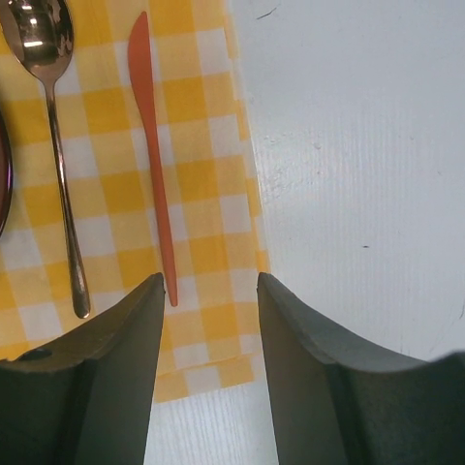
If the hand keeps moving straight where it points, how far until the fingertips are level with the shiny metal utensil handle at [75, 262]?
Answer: roughly 65 millimetres
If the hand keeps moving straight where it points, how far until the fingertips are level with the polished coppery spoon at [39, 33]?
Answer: roughly 132 millimetres
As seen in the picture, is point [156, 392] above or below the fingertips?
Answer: below
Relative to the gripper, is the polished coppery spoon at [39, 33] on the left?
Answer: yes
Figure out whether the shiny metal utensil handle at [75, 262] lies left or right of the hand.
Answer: left
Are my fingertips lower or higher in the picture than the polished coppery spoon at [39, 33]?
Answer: lower
